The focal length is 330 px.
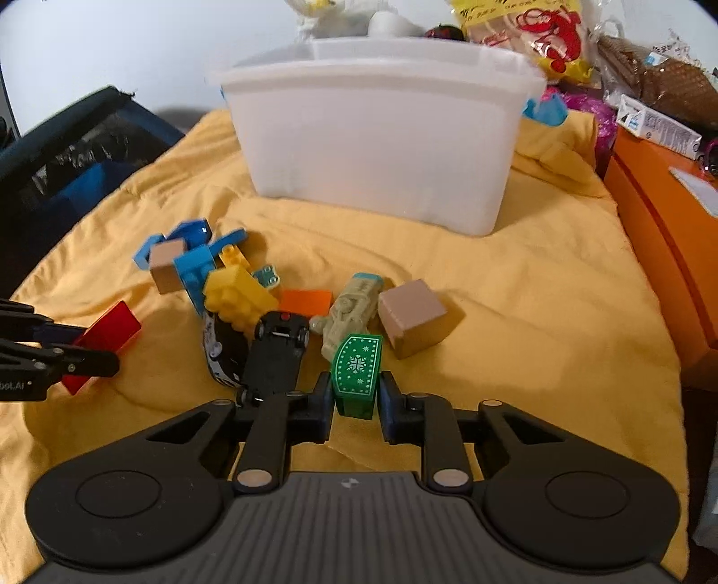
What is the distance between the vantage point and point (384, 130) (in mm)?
218

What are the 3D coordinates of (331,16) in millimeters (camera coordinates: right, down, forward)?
(-43, -506, 434)

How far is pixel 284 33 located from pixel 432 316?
2.630ft

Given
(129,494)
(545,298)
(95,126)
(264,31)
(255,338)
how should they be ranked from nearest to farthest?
(129,494)
(255,338)
(545,298)
(95,126)
(264,31)

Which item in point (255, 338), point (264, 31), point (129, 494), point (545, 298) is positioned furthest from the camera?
point (264, 31)

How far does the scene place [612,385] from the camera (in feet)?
0.494

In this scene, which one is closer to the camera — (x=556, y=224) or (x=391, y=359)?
(x=391, y=359)

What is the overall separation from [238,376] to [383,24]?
61.2cm

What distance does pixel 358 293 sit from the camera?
19.7 cm

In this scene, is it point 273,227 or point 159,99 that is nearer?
point 273,227

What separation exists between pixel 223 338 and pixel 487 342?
148 millimetres

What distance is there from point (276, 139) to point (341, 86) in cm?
8.5

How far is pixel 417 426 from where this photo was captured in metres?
0.091

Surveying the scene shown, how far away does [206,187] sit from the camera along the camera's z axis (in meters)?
0.327

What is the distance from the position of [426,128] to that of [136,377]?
10.08 inches

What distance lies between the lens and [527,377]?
6.45 inches

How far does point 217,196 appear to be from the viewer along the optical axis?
310 millimetres

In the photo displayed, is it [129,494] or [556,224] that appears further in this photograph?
[556,224]

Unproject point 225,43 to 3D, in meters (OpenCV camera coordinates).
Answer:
(-0.344, -0.680, 0.638)

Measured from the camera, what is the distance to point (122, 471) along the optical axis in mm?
49

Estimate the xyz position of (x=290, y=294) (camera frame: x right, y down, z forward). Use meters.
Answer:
(-0.043, -0.004, 0.214)

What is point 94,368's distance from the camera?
0.493 ft

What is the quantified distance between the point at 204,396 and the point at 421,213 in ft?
0.687
